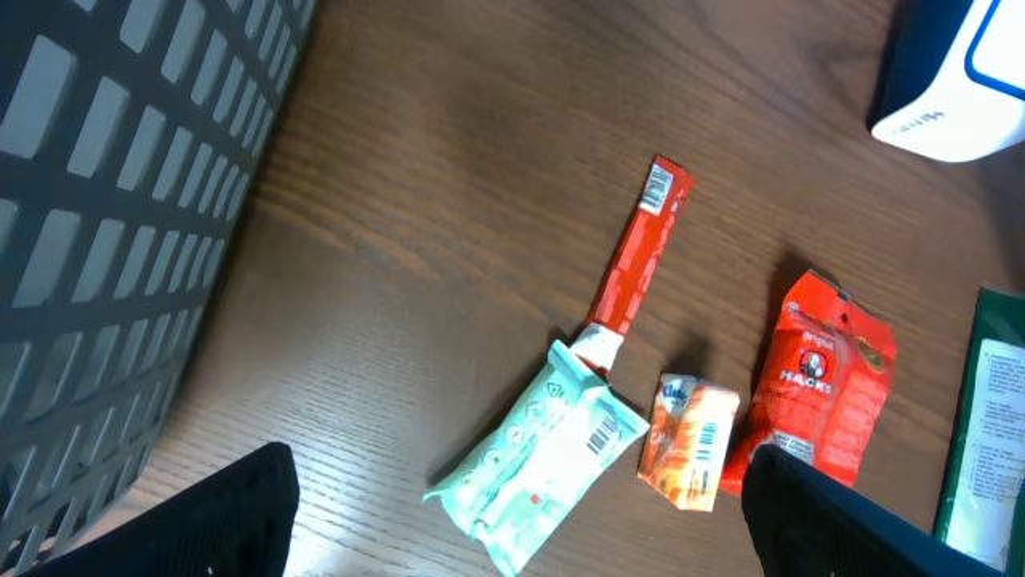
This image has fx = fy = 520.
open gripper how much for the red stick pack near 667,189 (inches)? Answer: 1.1 inches
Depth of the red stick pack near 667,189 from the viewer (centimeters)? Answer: 35.3 centimeters
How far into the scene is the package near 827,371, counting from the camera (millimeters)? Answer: 332 millimeters
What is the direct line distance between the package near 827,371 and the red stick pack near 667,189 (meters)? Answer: 0.156 meters
